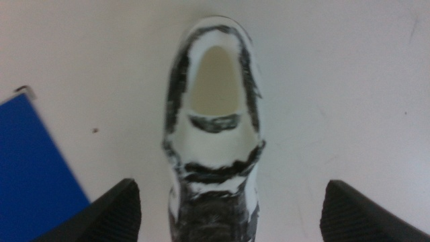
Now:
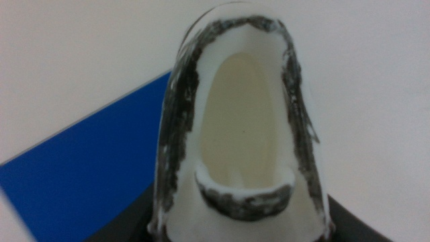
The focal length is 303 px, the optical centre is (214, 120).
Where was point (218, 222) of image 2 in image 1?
moved
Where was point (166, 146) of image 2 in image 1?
moved
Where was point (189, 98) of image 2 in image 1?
moved
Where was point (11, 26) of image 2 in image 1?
out of view
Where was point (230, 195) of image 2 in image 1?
moved
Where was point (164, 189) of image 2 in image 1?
on the gripper
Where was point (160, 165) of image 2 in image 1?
moved
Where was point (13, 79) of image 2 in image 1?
out of view
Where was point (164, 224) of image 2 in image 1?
on the gripper
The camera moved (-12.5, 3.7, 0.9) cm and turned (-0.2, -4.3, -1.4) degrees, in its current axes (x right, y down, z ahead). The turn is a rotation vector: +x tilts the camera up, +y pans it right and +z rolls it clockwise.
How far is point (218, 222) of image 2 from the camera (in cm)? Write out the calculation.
Match in image 1: it moved, so can't triangulate
Estimated depth ≈ 8.2 cm
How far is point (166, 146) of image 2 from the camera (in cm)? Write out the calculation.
Match in image 1: it moved, so can't triangulate
Estimated depth ≈ 18.0 cm
